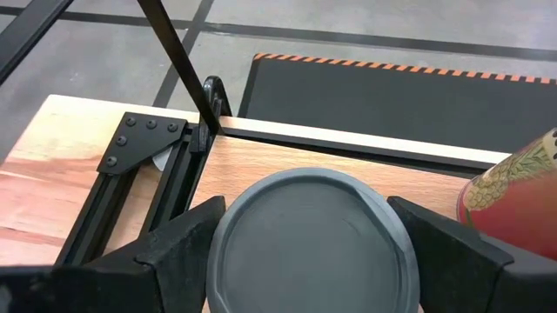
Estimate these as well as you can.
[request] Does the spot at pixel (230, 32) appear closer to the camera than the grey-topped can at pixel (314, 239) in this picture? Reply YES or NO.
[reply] NO
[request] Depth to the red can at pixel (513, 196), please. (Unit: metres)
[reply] Somewhere near 0.136 m.
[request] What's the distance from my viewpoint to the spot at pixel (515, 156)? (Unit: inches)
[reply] Close to 5.7 in.
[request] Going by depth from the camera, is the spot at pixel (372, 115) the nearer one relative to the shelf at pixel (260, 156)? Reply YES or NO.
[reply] NO
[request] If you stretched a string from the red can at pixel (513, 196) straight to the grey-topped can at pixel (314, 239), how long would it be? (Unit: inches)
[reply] Approximately 4.4 in.
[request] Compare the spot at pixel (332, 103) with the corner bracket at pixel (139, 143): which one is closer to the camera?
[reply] Looks like the corner bracket at pixel (139, 143).
